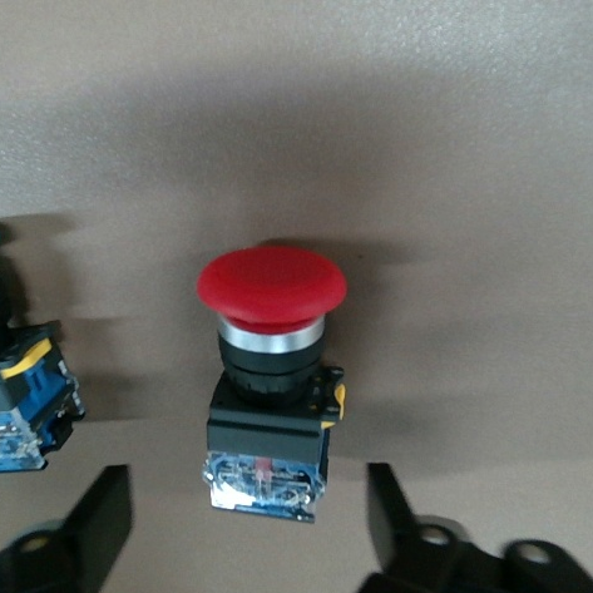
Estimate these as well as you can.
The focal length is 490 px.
### Measured side to side, is the red cap at (267, 288) larger than 64mm?
Nope

### the depth at the red cap at (267, 288)?
I'd estimate 125mm.

